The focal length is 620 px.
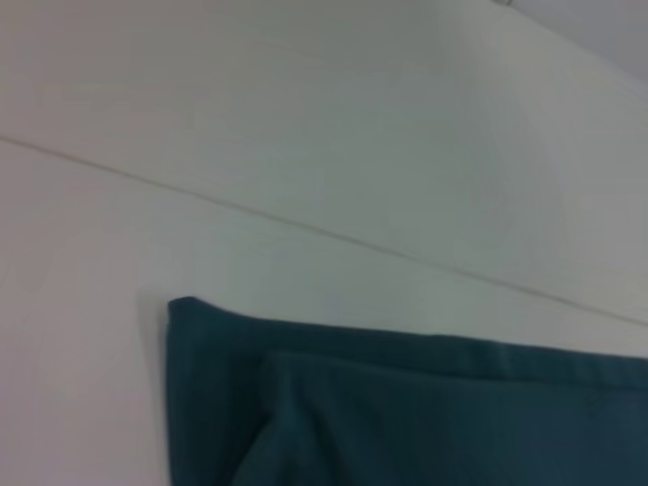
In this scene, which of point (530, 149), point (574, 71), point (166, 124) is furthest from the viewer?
point (574, 71)

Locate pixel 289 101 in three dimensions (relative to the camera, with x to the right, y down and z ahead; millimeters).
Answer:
(-21, -106, 448)

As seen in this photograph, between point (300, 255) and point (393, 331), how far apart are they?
0.07 meters

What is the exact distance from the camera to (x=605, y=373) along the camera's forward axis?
411 mm

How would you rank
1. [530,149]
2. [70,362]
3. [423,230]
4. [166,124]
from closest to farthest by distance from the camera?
[70,362], [166,124], [423,230], [530,149]

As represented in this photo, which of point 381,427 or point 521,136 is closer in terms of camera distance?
point 381,427

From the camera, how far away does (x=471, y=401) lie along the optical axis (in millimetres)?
328

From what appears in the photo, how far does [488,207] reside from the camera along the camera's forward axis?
1.613ft

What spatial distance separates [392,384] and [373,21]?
1.463ft

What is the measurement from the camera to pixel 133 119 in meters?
0.35

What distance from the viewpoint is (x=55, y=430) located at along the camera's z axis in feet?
0.72

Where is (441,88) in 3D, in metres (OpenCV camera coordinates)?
(0.122, -0.156, 0.606)

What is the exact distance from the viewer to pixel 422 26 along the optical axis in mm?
694

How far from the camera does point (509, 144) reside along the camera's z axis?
1.952ft

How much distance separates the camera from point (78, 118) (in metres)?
0.33

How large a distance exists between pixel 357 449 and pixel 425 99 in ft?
1.27

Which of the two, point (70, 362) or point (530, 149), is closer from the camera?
point (70, 362)

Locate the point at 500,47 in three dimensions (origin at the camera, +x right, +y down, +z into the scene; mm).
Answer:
(231, -253, 785)

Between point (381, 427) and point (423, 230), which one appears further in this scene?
point (423, 230)

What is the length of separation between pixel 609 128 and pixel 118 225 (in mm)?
685

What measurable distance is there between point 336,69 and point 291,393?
332 mm

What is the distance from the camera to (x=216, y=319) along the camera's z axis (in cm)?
27.9

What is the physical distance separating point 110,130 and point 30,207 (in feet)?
0.25
